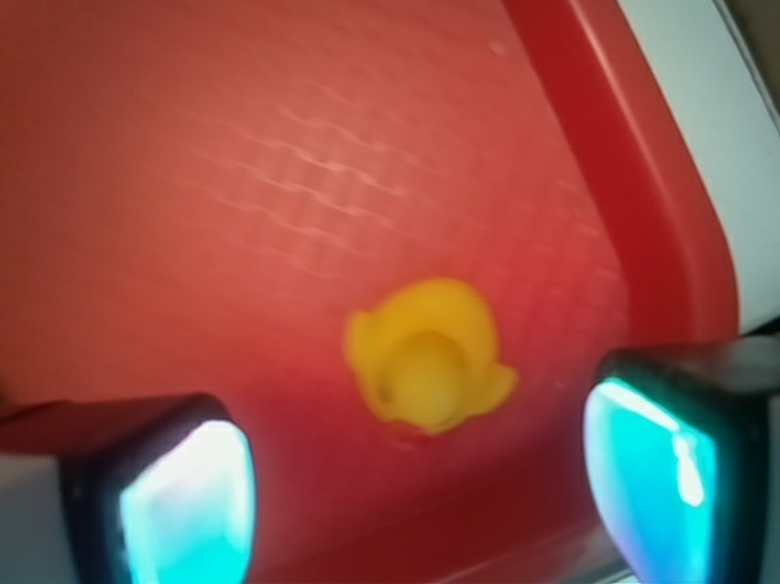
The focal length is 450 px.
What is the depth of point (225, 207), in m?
0.11
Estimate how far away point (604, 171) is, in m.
0.11
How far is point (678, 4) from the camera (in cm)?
11.8
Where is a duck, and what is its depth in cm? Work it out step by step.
Pixel: (405, 341)
Endpoints: (359, 387), (496, 328)
Size in the image = √((496 - 359)² + (387 - 328)²) = 149 px
Actual size ≈ 3.7 cm
Depth = focal length × actual size / size in the image = 450 × 3.7 / 149 = 11.2 cm
